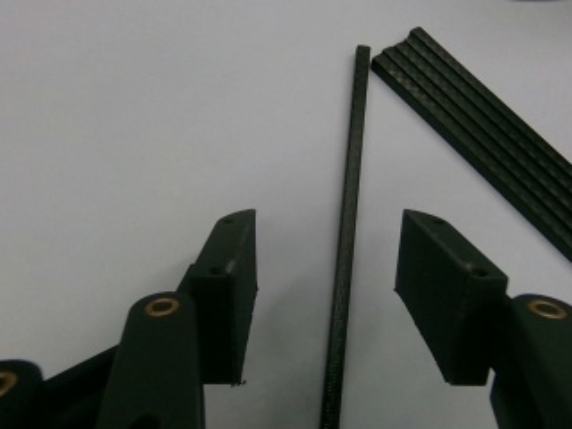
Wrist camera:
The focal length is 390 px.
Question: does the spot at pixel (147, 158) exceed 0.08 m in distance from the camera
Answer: Yep

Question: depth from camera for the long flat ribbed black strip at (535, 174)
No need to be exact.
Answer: I'd estimate 0.14 m.

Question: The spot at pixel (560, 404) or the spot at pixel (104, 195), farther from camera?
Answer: The spot at pixel (104, 195) is more distant.

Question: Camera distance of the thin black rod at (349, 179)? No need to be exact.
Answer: Depth: 0.14 m.

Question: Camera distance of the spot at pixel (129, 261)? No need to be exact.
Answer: 0.13 m, roughly.

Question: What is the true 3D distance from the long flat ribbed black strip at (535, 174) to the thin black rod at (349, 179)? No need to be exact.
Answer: My estimate is 0.07 m.

